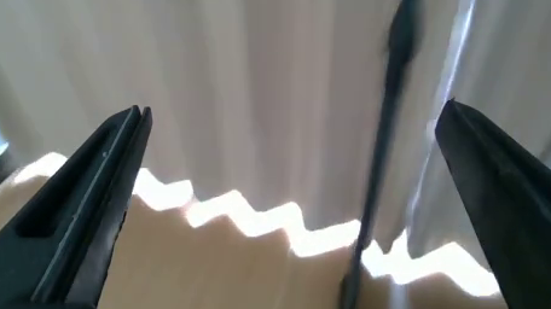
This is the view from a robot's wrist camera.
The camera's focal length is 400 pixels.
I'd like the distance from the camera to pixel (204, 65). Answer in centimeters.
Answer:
About 76.3 cm from the camera.
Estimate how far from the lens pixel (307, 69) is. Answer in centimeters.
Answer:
Approximately 70.5 cm.
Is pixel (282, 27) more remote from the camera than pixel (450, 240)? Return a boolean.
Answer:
False
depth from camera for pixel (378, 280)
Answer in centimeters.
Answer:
Approximately 104.1 cm.
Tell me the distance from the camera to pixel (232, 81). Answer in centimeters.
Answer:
The camera is 77.8 cm from pixel (232, 81).
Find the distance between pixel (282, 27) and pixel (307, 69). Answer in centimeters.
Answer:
Approximately 9.0 cm.
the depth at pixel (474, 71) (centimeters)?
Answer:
About 62.7 cm.
